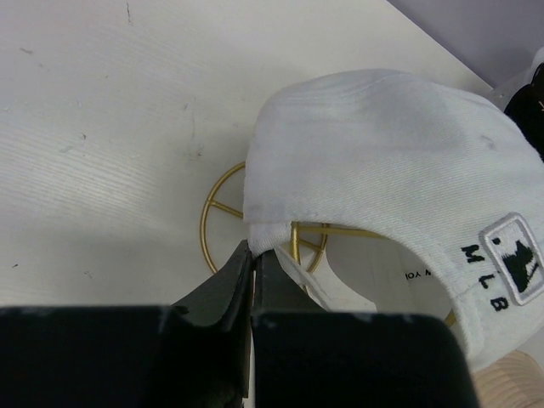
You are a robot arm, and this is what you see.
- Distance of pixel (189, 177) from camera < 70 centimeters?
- yes
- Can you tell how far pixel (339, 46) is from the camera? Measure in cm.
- 39.5 centimeters from the camera.
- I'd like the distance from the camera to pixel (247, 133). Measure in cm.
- Its depth is about 34.0 centimeters.
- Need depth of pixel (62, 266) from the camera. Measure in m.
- 0.264 meters or so.
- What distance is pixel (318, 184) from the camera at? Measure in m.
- Approximately 0.130 meters.
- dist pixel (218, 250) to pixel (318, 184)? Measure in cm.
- They're about 21.2 centimeters apart.
